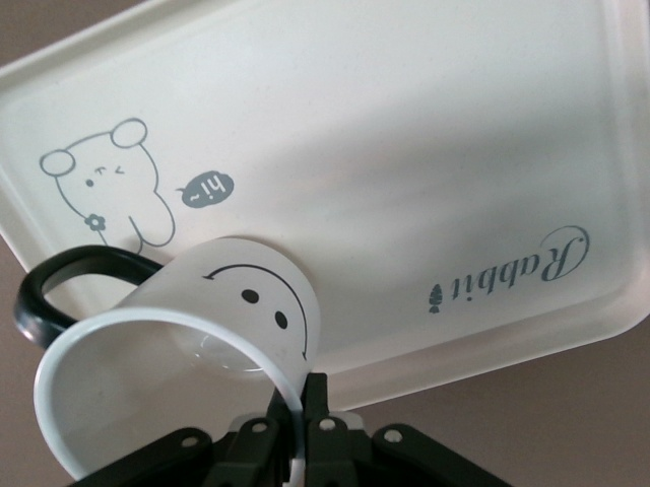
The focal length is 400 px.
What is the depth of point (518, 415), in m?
0.237
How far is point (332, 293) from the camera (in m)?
0.213
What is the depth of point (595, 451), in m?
0.244
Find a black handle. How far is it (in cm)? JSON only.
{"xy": [42, 322], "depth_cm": 14.7}
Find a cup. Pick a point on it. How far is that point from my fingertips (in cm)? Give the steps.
Where the fingertips would meet: at (303, 396), depth: about 16.4 cm
Cup: at (217, 329), depth: about 12.2 cm
Forward = object depth - fingertip depth = 12.2 - 16.4 = -4.2 cm
Right of the fingertips: about -2.4 cm
Down from the fingertips: about -3.7 cm
Total distance = sqrt(forward^2 + right^2 + down^2) = sqrt((-4.2)^2 + (-2.4)^2 + (-3.7)^2) = 6.1 cm
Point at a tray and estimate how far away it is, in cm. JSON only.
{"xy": [441, 154], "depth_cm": 18.7}
